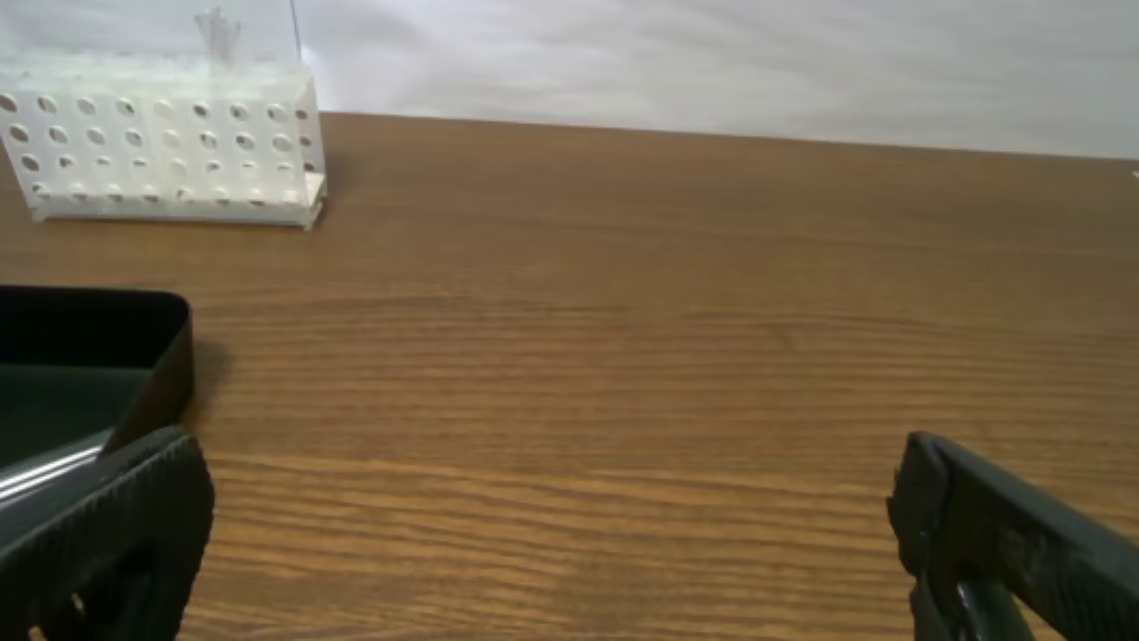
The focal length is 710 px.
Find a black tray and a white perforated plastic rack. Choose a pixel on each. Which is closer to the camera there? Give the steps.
Black tray: at (20, 377), depth ≈ 33.4 cm
White perforated plastic rack: at (146, 135), depth ≈ 43.4 cm
Comparison: 33.4 < 43.4
Closer: black tray
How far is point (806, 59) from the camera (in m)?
0.60
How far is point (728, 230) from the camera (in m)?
0.49
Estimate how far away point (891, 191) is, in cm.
56.0
